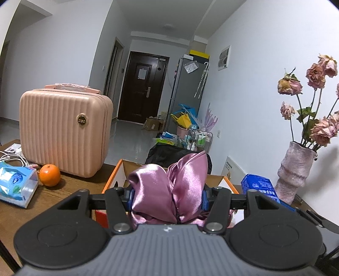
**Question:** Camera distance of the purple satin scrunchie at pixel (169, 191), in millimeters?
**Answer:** 117 mm

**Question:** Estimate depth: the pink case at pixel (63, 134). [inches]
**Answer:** 13.7 in

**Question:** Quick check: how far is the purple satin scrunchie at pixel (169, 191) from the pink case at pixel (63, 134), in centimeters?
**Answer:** 36.5 cm

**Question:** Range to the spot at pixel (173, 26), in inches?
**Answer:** 119.9 in

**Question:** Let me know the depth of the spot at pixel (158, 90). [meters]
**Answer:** 4.469 m

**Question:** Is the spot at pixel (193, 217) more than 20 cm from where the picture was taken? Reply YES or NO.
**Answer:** NO

